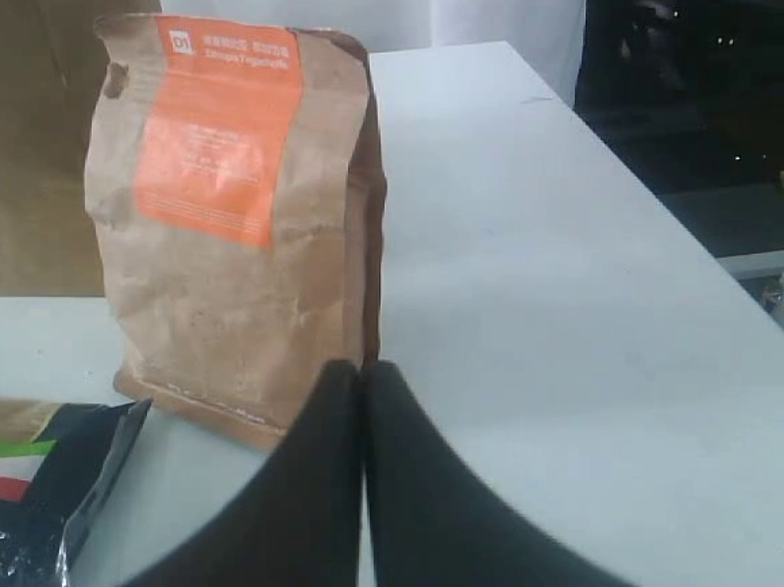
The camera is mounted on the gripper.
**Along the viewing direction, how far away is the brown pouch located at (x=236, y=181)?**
26.5 cm

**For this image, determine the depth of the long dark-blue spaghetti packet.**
29.7 cm

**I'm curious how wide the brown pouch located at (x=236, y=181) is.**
13.4 cm

